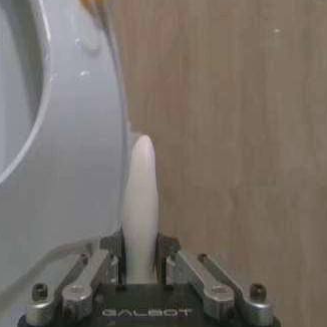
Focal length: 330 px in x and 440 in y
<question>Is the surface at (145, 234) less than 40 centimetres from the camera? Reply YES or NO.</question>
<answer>YES.</answer>
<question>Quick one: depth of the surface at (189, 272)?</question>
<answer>About 15.1 centimetres.</answer>
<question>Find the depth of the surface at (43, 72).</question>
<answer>About 28.6 centimetres.</answer>
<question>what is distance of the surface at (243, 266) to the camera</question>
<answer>About 60.9 centimetres.</answer>
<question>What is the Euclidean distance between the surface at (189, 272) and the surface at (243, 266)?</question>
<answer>About 48.5 centimetres.</answer>
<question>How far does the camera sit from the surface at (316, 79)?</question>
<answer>About 54.3 centimetres.</answer>
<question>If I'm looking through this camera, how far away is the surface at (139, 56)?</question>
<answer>About 77.2 centimetres.</answer>
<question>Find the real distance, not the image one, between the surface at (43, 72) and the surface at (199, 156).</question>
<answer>About 42.6 centimetres.</answer>
